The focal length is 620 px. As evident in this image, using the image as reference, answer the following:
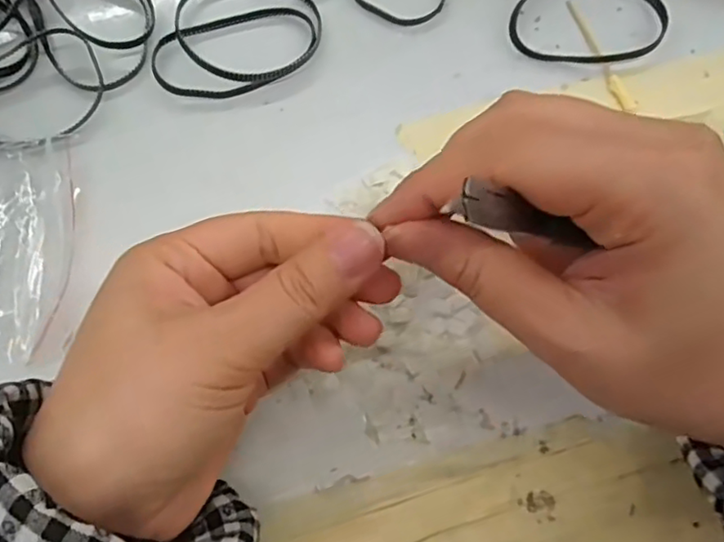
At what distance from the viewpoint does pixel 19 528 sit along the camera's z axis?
0.433 ft

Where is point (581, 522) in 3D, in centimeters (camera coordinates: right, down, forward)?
(8.1, 9.4, 24.6)

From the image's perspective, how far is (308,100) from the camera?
271 millimetres

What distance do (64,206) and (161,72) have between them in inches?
2.86

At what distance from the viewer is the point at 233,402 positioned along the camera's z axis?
167 millimetres

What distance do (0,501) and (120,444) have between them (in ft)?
0.10

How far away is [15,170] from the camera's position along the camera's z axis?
0.757 ft

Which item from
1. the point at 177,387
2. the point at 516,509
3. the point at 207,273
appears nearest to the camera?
the point at 177,387

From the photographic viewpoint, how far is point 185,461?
16.2 cm

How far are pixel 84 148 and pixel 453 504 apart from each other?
20.3 centimetres

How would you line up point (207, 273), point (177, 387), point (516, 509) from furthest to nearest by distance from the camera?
point (516, 509) > point (207, 273) > point (177, 387)

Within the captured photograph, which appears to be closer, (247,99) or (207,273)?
(207,273)

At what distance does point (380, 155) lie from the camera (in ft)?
0.89

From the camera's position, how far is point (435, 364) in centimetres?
24.9

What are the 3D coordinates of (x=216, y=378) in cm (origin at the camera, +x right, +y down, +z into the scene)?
(-3.9, 2.9, 16.4)

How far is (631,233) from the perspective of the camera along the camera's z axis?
15.8 centimetres

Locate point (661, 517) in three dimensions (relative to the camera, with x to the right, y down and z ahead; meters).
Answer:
(0.111, 0.093, 0.250)

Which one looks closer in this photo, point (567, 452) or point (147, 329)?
point (147, 329)

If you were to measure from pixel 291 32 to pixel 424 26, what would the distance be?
6.2 centimetres

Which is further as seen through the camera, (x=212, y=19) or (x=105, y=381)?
(x=212, y=19)

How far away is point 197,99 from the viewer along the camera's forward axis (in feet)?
0.86

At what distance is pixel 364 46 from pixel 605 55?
0.356ft

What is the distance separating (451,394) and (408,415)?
1.9 centimetres
